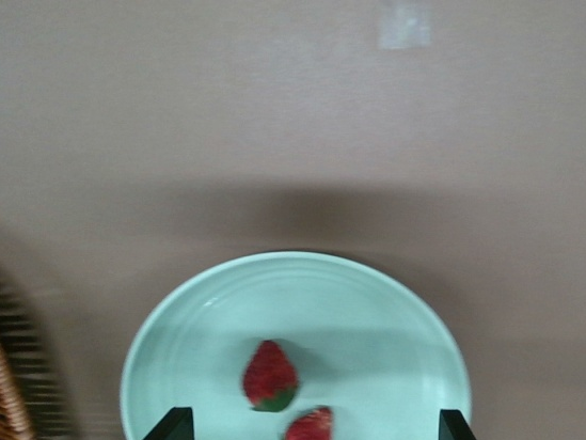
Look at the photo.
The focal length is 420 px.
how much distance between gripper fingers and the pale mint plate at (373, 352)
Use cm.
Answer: Something like 8.9cm.
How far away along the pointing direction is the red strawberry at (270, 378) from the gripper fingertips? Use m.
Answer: 0.062m.
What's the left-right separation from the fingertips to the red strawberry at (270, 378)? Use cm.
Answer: My estimate is 3.0cm left.
